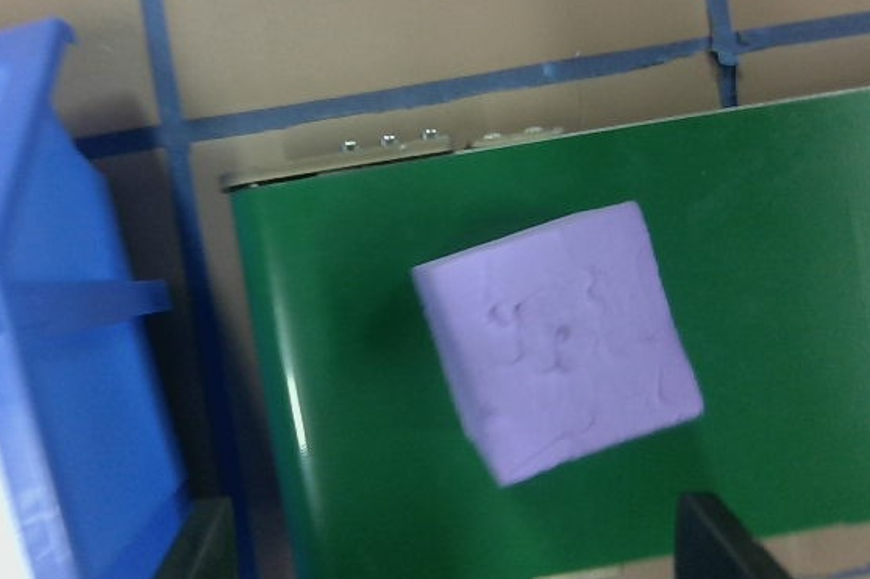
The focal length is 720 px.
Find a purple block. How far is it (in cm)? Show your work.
Position in the image: (559, 337)
Edges: (522, 232), (598, 452)
Apparent size = √((598 − 522)² + (452 − 232)²) = 233 px
True size ≈ 6.6 cm
Distance = focal length × true size / apparent size = 720 × 6.6 / 233 = 20.4 cm
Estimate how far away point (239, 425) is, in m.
0.314
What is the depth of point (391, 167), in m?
0.244
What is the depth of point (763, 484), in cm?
24.5
